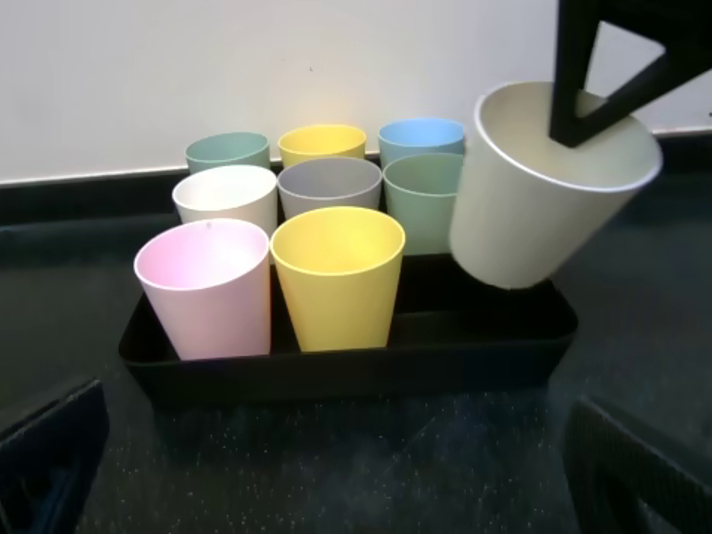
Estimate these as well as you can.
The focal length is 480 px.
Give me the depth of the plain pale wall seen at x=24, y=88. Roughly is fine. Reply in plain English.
The depth of the plain pale wall seen at x=24, y=88 is 17 inches.
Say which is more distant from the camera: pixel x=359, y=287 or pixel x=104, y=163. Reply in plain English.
Between pixel x=359, y=287 and pixel x=104, y=163, the more distant from the lens is pixel x=104, y=163.
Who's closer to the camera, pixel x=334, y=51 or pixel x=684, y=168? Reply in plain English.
Of pixel x=684, y=168 and pixel x=334, y=51, the one nearer the lens is pixel x=334, y=51.
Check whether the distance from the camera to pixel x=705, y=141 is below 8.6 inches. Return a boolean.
False
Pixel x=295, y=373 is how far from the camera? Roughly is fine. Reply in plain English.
From where the picture was taken, pixel x=295, y=373 is about 11 inches away.
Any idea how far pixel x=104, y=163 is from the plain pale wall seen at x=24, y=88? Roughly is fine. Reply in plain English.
Straight-line distance, pixel x=104, y=163 to the plain pale wall seen at x=24, y=88: 4 inches.
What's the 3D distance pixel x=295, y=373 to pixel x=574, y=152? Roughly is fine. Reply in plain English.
distance from pixel x=295, y=373 to pixel x=574, y=152 is roughly 7 inches
